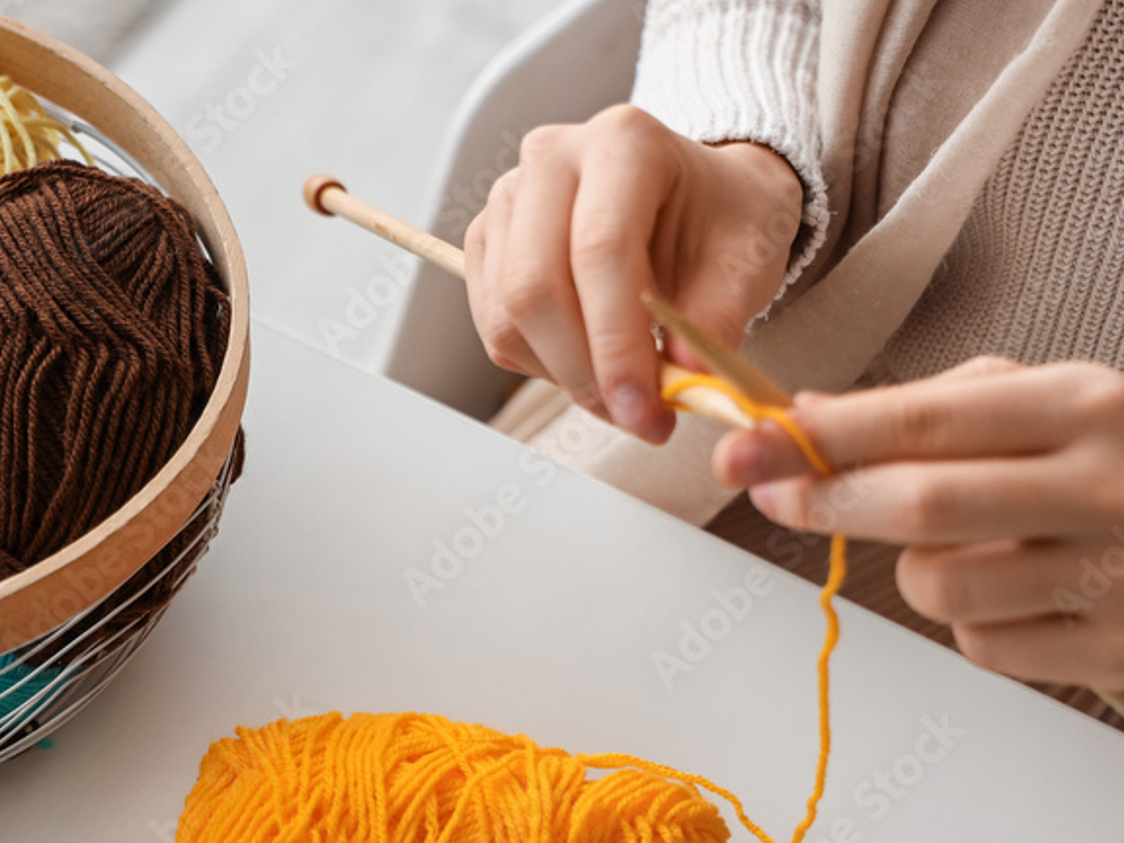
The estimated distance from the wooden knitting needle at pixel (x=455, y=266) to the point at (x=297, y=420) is 9.5 cm.
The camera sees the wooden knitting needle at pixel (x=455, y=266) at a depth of 69.0 cm.
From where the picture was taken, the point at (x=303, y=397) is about 76.8 cm away.
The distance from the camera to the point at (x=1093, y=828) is 67.8 cm.
